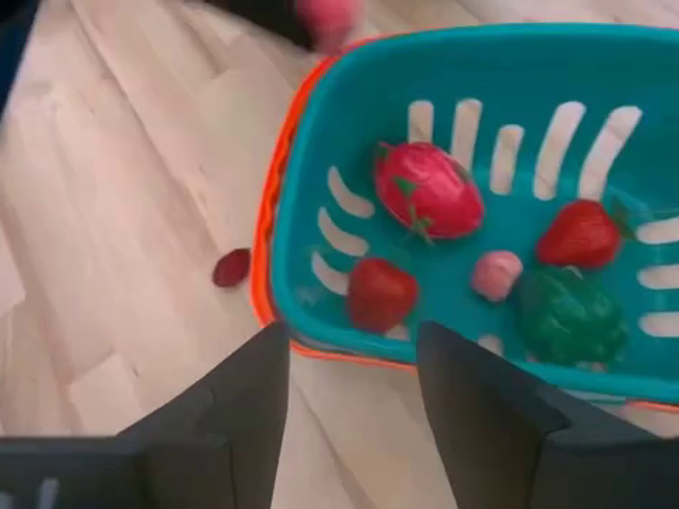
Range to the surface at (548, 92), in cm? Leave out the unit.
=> 23.9
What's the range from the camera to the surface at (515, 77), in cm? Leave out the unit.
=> 23.4
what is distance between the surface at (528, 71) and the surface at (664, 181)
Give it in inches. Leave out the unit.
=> 4.1
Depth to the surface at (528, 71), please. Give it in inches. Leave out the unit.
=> 9.1
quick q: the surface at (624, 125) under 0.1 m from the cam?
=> no
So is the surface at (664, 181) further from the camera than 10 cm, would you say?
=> yes
